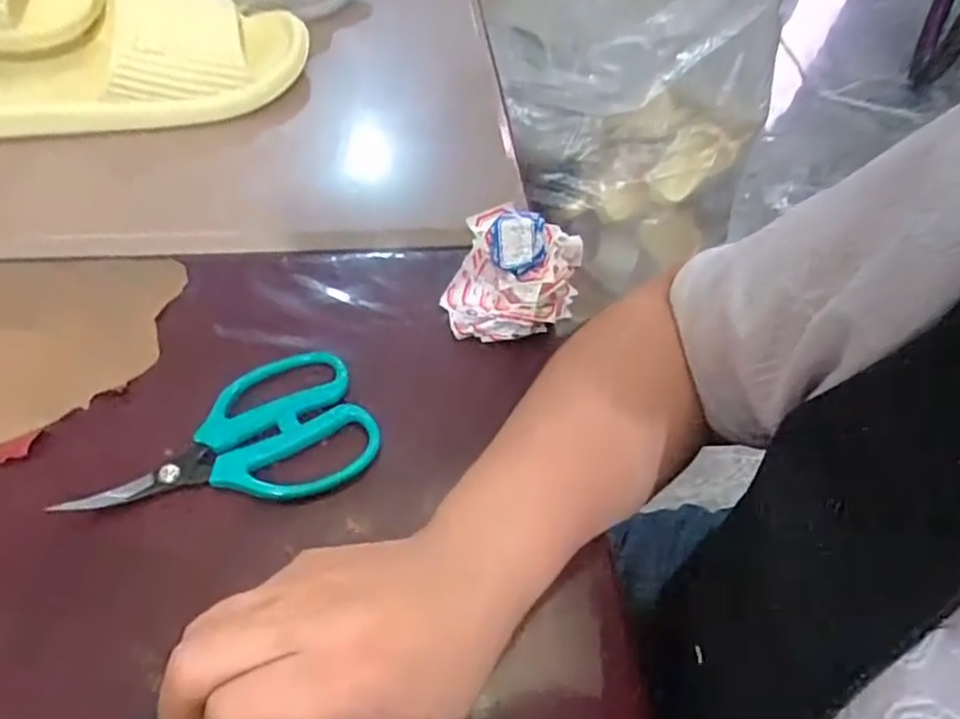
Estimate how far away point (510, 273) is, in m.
0.393
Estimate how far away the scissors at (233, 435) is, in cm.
35.2
